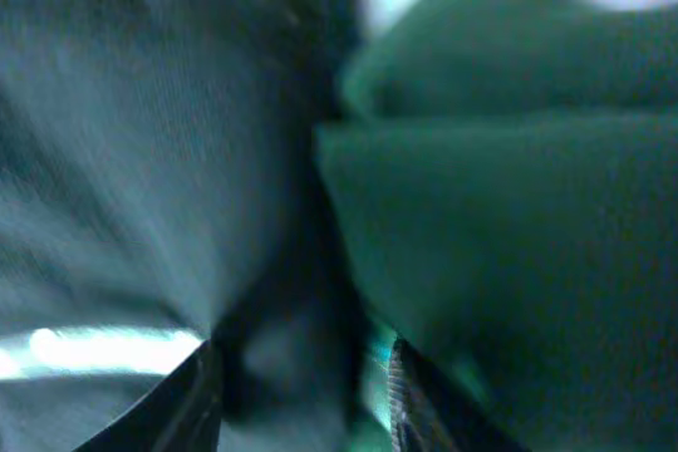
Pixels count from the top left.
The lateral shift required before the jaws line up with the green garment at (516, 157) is 4.0 cm right.
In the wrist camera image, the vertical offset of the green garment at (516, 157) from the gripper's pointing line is 5.1 cm up.
